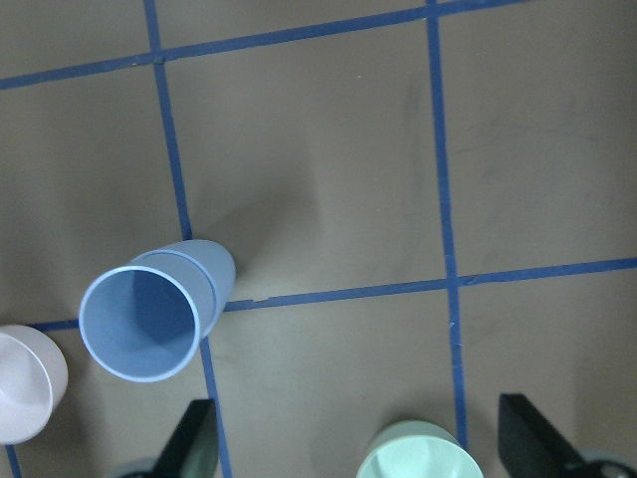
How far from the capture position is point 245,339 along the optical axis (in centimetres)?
45.8

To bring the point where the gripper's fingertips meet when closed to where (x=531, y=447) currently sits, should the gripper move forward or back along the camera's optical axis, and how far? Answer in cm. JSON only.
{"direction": "back", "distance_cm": 3.8}

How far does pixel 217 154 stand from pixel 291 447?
0.304 m

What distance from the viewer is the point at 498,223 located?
0.420 m

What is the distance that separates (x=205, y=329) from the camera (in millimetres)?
329

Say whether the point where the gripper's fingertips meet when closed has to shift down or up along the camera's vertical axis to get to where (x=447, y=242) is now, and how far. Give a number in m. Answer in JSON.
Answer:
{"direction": "up", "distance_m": 0.054}

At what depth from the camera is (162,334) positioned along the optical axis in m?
0.364

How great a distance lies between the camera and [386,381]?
45.7 centimetres

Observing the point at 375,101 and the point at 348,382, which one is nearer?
the point at 375,101

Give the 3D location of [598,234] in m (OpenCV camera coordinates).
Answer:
(0.250, -0.004, 0.416)

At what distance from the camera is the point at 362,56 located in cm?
39.9

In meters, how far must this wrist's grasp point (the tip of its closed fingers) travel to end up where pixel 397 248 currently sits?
0.281

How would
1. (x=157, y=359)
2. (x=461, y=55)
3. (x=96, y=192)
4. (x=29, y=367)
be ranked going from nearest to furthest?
1. (x=157, y=359)
2. (x=461, y=55)
3. (x=96, y=192)
4. (x=29, y=367)

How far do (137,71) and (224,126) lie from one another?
9.1 cm

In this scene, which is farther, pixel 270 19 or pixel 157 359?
pixel 270 19

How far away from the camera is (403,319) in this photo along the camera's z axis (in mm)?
443

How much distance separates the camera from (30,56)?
0.418 metres

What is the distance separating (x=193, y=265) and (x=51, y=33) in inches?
10.36

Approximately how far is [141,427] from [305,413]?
0.173 m

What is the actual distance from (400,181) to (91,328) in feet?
0.904

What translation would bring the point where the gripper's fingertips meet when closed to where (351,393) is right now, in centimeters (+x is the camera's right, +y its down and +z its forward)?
(1.9, 9.7, 30.2)

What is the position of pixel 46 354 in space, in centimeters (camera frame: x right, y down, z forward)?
(-26.1, 10.9, 43.9)

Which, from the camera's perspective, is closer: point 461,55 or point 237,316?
point 461,55

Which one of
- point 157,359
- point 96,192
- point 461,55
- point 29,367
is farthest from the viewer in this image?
point 29,367

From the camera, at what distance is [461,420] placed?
460mm

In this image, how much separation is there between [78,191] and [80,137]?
51 mm

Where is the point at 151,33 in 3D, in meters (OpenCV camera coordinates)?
(-0.149, -0.181, 0.407)
